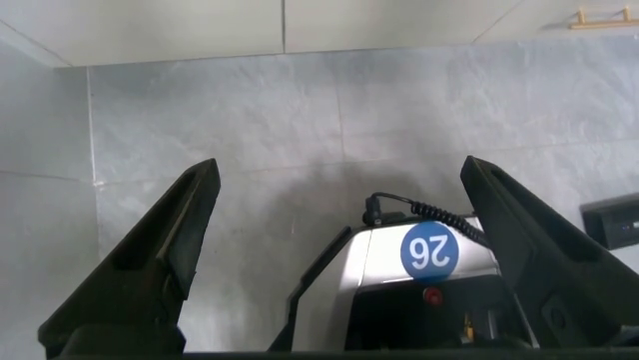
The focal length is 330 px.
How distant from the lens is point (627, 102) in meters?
0.85

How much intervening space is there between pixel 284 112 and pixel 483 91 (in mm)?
498

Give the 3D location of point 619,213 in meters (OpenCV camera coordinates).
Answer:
(0.730, 0.070, 0.766)

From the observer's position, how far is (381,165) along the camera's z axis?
0.76m

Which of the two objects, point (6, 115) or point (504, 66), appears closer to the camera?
point (6, 115)

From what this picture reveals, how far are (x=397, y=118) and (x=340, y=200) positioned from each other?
0.778 ft

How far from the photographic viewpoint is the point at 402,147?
0.76 meters

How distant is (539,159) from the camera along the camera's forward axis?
0.81 metres

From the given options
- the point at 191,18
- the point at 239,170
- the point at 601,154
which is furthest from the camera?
the point at 601,154

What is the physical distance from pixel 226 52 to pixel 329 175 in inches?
13.13

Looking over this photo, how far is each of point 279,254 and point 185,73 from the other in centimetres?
45.0

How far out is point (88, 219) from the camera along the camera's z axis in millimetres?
646

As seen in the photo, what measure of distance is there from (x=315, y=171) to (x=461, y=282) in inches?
14.78

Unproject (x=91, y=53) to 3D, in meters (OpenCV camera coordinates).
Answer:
(-0.369, -0.213, 0.514)

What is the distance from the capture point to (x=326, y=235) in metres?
0.74

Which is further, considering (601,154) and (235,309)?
(601,154)

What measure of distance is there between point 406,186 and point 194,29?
0.54 meters

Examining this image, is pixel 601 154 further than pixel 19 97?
Yes

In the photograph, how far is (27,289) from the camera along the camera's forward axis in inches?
19.16

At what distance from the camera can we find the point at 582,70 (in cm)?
82.9

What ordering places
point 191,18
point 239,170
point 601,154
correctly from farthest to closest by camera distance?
point 601,154 → point 239,170 → point 191,18

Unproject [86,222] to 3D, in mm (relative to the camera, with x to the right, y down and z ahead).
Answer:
(-469, 76, 641)

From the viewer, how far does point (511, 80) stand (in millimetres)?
803
